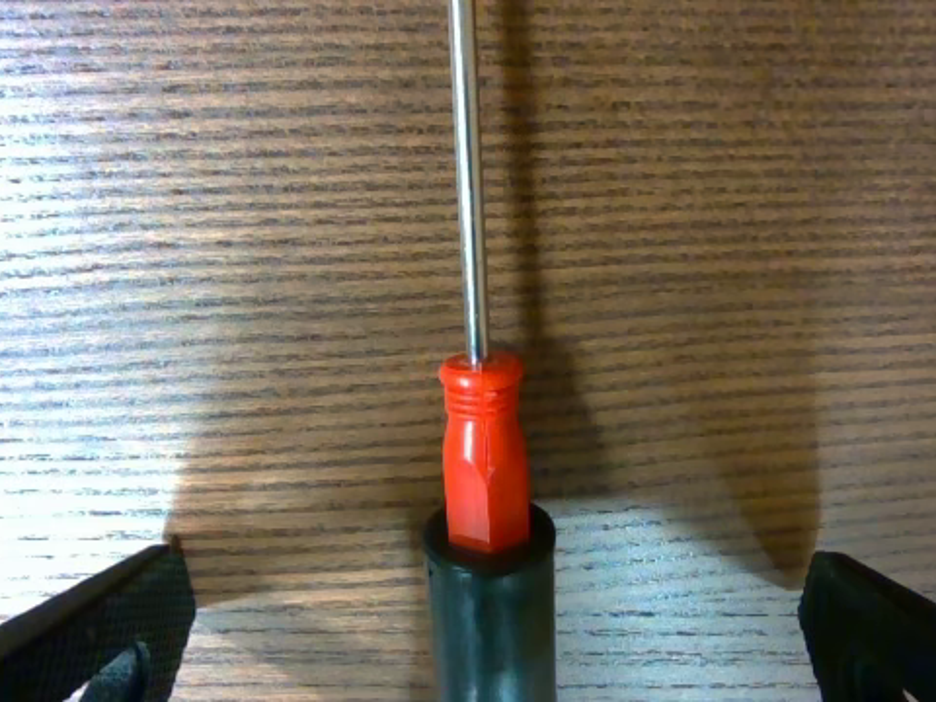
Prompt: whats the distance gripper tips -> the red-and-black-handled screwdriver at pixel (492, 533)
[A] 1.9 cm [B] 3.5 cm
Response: A

